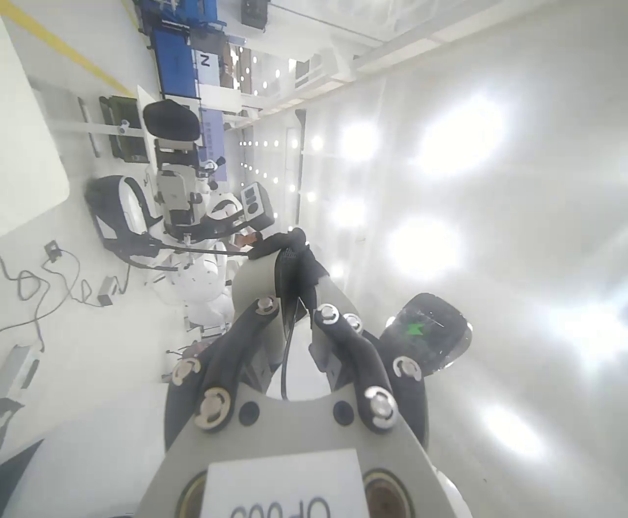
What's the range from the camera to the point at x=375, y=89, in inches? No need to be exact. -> 163 in
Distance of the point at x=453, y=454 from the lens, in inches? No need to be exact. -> 143 in
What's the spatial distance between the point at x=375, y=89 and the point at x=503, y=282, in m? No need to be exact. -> 3.93 m
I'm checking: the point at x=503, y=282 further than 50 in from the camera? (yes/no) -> yes
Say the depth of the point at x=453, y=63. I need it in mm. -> 3035 mm
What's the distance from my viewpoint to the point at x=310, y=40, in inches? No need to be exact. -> 180 in
